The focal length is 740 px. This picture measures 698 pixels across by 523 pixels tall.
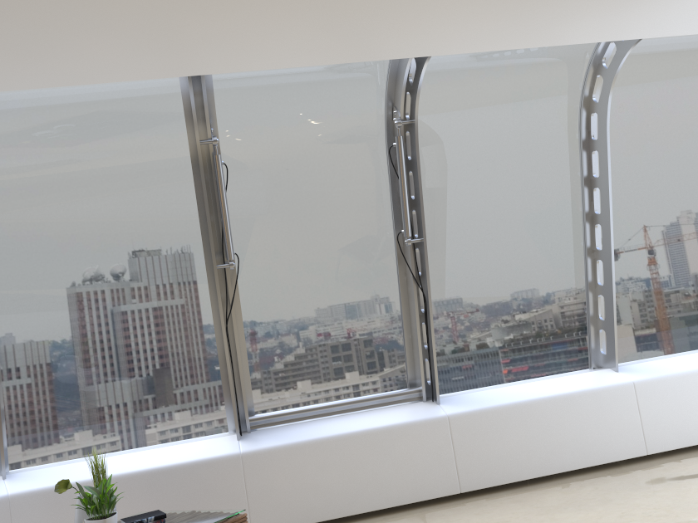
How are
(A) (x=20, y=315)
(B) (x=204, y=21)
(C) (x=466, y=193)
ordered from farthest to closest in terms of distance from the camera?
(C) (x=466, y=193), (A) (x=20, y=315), (B) (x=204, y=21)

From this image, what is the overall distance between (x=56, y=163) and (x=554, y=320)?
405cm

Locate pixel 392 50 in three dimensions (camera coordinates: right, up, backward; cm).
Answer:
(25, 122, -427)

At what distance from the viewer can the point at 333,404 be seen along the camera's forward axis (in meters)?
5.68

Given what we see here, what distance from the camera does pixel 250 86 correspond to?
5138mm

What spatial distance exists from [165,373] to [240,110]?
2.03 m

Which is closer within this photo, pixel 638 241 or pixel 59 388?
pixel 59 388

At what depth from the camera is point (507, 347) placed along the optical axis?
608cm

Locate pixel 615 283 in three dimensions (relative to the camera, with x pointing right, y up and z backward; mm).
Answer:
(2251, -186, -6191)

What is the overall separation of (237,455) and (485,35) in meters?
3.25

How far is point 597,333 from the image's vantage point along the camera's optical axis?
20.3 feet

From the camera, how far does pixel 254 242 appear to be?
18.2ft

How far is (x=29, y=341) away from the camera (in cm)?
532

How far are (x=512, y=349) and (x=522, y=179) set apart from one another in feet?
4.59

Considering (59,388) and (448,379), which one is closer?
(59,388)

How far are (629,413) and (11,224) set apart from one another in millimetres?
4800

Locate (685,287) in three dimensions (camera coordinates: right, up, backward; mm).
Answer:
(2910, -227, -6333)

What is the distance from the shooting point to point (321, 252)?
5652mm

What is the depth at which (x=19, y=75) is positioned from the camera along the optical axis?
152 inches

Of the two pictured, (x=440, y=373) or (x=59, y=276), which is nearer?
(x=59, y=276)

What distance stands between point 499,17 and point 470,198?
1.97 meters

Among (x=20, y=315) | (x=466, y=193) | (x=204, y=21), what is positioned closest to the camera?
(x=204, y=21)

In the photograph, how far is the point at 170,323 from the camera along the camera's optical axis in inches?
217
